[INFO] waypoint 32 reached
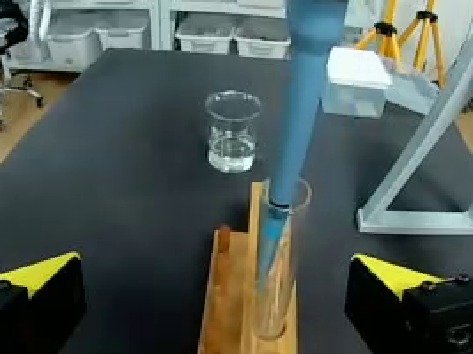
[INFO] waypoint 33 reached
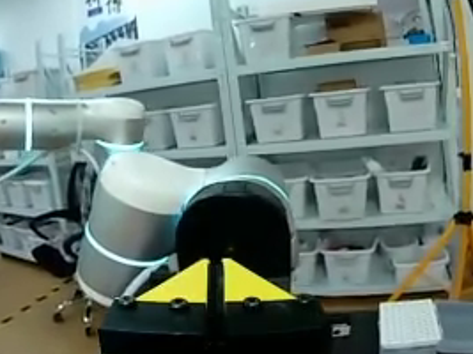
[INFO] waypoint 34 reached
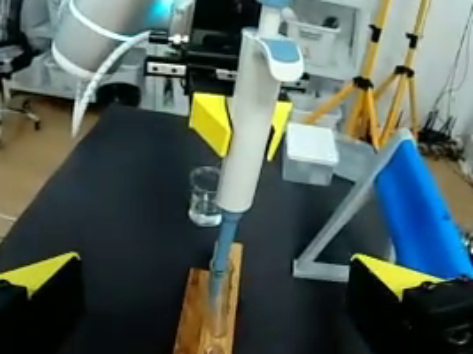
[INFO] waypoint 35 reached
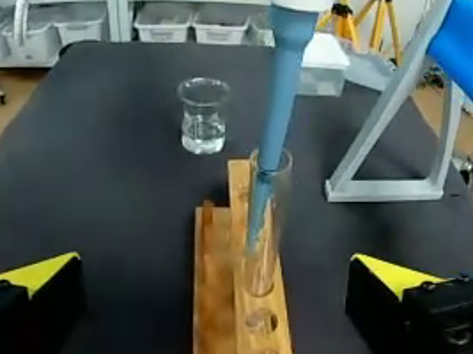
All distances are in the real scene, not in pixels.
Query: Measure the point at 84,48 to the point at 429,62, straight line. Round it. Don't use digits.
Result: Sixty-six centimetres
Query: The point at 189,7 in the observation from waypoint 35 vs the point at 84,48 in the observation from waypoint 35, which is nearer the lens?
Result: The point at 84,48 in the observation from waypoint 35
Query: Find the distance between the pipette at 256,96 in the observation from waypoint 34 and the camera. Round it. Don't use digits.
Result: Twenty centimetres
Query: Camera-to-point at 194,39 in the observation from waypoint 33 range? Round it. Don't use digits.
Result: One hundred ninety-four centimetres
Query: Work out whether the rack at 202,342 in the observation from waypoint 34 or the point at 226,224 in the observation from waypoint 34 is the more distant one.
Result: The rack at 202,342 in the observation from waypoint 34
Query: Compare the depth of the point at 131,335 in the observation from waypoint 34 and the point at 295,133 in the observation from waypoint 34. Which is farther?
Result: The point at 295,133 in the observation from waypoint 34
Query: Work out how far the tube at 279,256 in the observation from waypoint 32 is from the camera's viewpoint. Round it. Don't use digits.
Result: Sixteen centimetres
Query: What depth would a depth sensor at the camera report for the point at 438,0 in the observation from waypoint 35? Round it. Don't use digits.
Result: Twenty-eight centimetres
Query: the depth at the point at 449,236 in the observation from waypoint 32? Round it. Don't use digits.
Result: Thirty-nine centimetres
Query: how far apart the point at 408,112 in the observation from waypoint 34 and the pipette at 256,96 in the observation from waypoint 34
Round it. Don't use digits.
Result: Two hundred fifty-nine centimetres
